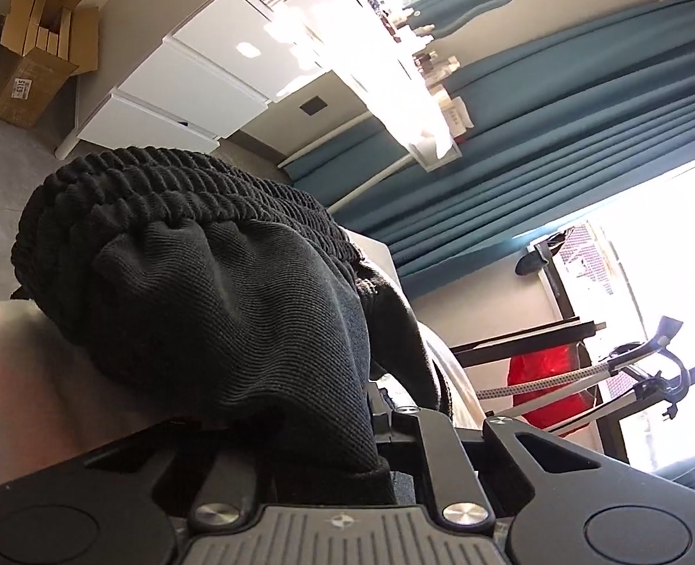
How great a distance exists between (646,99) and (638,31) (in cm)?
37.8

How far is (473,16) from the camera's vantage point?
128.2 cm

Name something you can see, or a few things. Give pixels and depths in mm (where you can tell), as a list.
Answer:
- ribbed elastic waistband (156, 188)
- cardboard box (43, 57): 628 mm

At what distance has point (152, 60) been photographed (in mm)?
696

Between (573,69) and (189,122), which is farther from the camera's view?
(573,69)

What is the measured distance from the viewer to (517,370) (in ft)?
4.06

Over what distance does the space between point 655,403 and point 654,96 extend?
51.66 inches

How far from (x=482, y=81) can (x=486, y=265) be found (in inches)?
31.91

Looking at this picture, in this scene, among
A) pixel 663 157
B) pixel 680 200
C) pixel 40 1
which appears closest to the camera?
pixel 40 1

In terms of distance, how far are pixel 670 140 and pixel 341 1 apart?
144.7 cm

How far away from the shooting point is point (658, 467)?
1.35 meters

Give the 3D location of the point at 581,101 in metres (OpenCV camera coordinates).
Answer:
(0.985, -0.764, 1.472)

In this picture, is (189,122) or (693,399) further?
(693,399)

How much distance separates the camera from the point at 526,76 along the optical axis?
5.137 ft

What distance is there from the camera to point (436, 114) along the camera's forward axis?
1.26 meters

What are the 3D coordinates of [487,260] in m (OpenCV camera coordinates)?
(0.560, -0.090, 1.640)

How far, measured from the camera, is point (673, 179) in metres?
1.52

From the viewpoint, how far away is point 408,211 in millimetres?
1757
